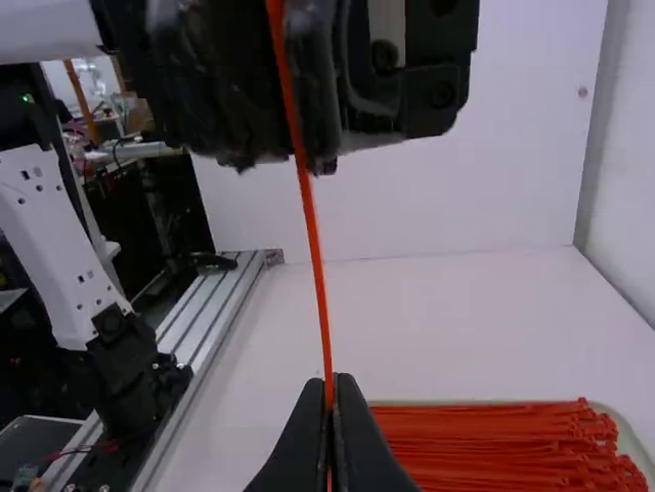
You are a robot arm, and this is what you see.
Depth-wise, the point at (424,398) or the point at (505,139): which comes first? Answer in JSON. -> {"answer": "point at (424,398)"}
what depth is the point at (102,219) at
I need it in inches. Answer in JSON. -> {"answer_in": 73.6}
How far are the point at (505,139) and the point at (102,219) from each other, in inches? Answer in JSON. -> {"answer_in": 70.3}
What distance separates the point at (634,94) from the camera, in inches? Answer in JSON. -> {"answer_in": 25.1}
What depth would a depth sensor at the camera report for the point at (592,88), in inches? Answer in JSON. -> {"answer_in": 27.3}
